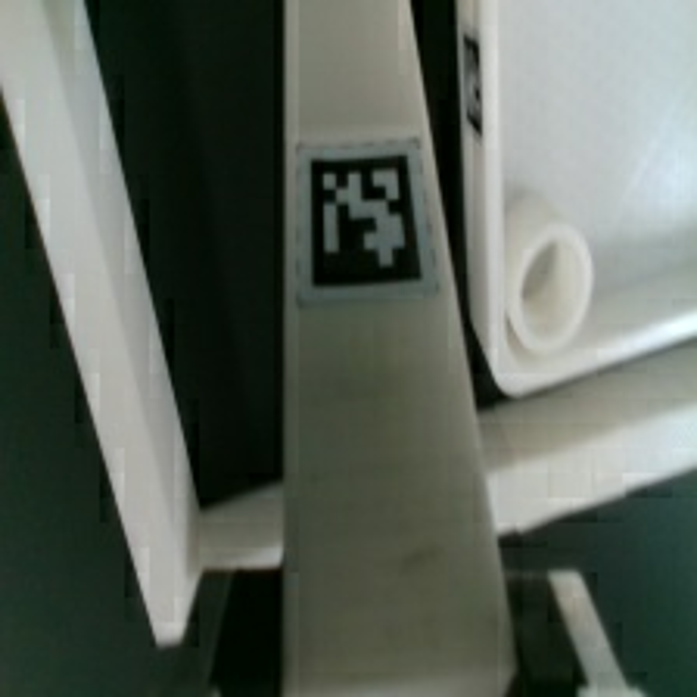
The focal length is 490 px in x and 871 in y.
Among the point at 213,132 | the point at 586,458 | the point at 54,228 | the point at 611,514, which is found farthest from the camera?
the point at 611,514

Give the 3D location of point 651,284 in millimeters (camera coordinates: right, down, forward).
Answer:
(138, -15, 228)

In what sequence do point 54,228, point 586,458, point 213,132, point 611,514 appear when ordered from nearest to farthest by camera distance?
1. point 54,228
2. point 213,132
3. point 586,458
4. point 611,514

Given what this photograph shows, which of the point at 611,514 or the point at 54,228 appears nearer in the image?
the point at 54,228

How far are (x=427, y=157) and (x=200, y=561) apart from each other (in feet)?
0.59

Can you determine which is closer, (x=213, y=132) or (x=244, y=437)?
(x=213, y=132)

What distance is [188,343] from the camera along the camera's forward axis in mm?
223

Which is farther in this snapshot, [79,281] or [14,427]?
[14,427]

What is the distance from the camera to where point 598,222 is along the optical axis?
0.733ft

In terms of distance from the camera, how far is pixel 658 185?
22.1 cm

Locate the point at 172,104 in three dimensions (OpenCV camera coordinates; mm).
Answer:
(-73, -54, 199)

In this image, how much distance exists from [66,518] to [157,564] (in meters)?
0.05

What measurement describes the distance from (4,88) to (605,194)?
9.25 inches

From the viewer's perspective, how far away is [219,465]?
23.9 centimetres

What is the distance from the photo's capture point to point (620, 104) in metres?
0.21

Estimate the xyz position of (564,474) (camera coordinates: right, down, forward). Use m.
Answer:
(0.097, 0.034, 0.228)

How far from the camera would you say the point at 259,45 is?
195 mm

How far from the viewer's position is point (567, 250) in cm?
20.6

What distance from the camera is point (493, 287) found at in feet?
0.66

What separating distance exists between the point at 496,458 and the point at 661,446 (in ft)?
0.24

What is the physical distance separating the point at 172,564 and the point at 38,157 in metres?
0.11

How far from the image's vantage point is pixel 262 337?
22.6 centimetres
